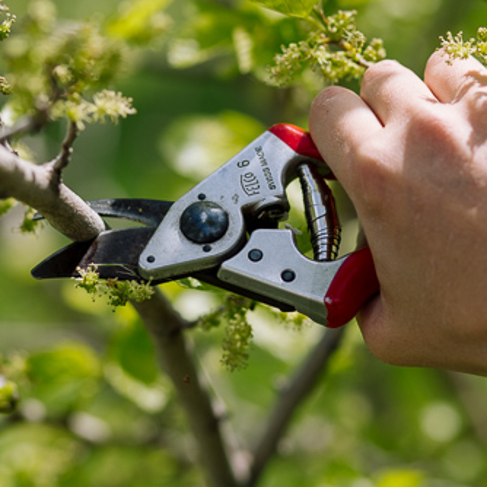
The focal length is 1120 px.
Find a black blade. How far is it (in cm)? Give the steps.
Pixel: (124, 261)
Endpoints: (37, 264), (293, 308)
Apparent span = √((293 - 37)² + (308 - 264)²) = 260 px
Actual span ≈ 8.8 cm
Depth = focal length · actual span / apparent span = 1120 · 8.8 / 260 = 37.9 cm
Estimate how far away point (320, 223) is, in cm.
38.4
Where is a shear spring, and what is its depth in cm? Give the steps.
Pixel: (320, 213)
Endpoints: (308, 164), (330, 260)
Apparent span = √((330 - 308)² + (260 - 164)²) = 98 px
Actual span ≈ 3.4 cm
Depth = focal length · actual span / apparent span = 1120 · 3.4 / 98 = 38.9 cm
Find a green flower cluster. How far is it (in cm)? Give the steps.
Pixel: (328, 53)
Endpoints: (269, 70), (379, 40)
Apparent span = √((379 - 269)² + (70 - 40)²) = 114 px
Actual span ≈ 3.9 cm
Depth = focal length · actual span / apparent span = 1120 · 3.9 / 114 = 38.3 cm
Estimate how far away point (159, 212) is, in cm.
39.6
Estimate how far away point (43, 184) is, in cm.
33.1
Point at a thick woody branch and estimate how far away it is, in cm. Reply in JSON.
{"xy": [37, 190], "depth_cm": 33.0}
